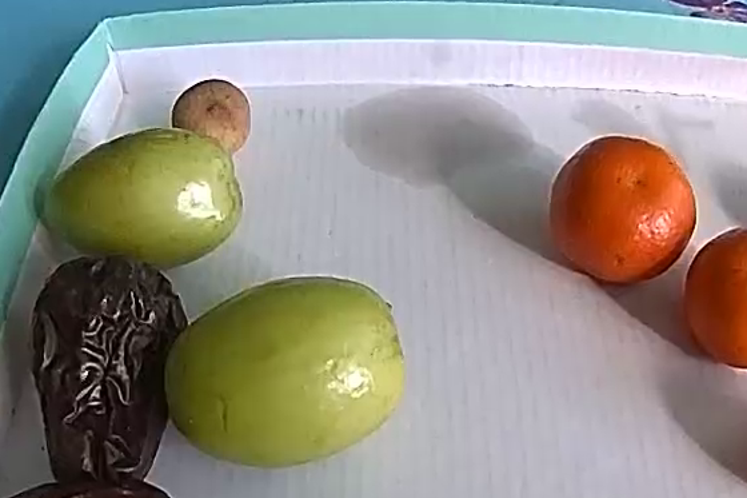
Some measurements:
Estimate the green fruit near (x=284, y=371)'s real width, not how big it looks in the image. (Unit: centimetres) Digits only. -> 4.9
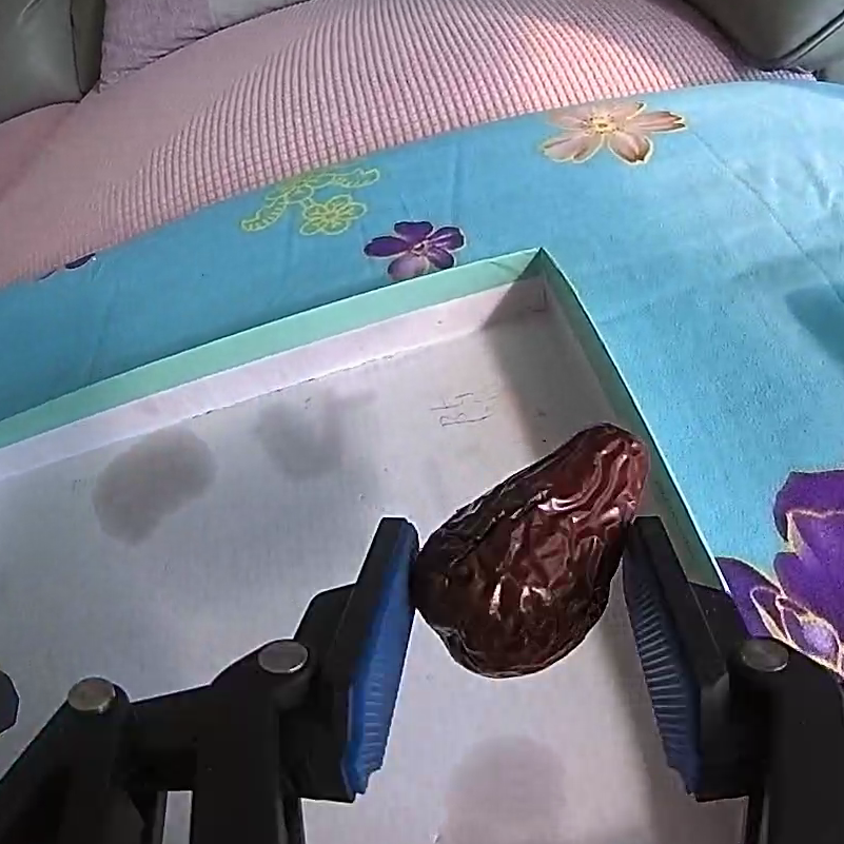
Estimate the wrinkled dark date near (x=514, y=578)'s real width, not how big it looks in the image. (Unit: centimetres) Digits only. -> 3.1
